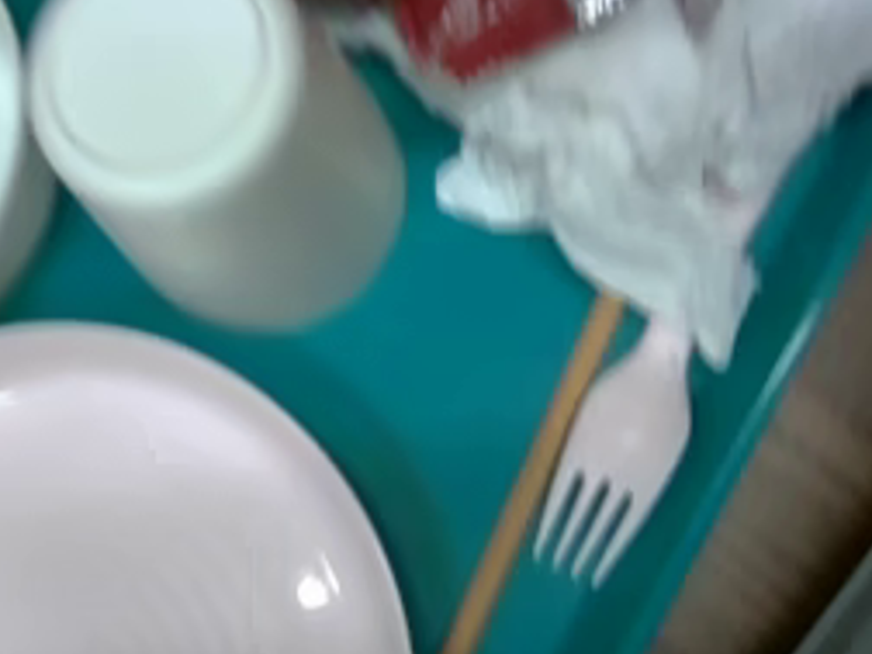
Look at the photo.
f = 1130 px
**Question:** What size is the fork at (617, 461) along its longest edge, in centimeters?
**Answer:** I'd guess 6.4 centimeters.

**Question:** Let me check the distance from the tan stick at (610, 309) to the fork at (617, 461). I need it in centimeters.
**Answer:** roughly 3.8 centimeters

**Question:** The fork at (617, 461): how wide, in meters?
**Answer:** Best guess: 0.024 meters.

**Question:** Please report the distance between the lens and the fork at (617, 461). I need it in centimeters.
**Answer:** Roughly 26.5 centimeters from the viewpoint.

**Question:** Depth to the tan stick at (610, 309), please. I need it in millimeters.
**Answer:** It's roughly 273 millimeters from the lens.

